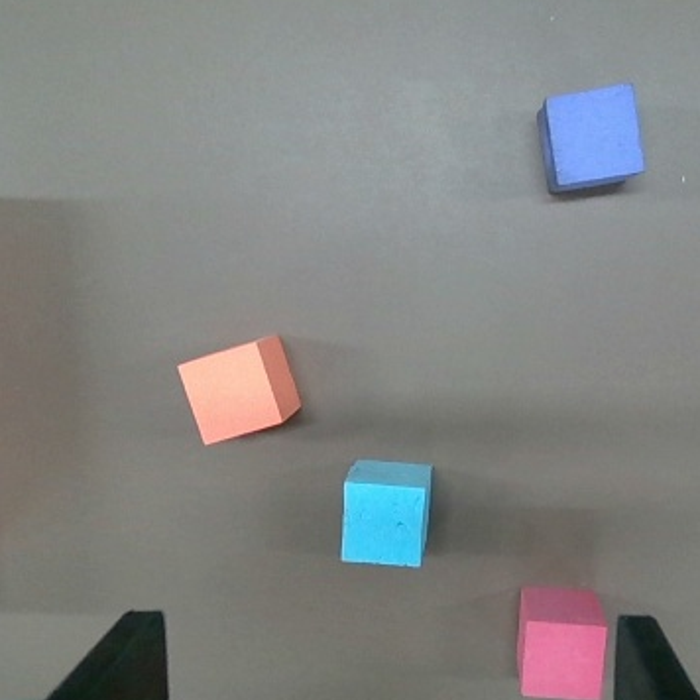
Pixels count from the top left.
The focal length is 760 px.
Aligning the fingers with the blue block near (590, 138), as seen in the wrist camera, takes a vertical move of 6.6 inches up.
The forward distance from the fingertips along the tool axis to the blue block near (590, 138) is 14.0 inches.
The blue block near (590, 138) lies to the gripper's right.
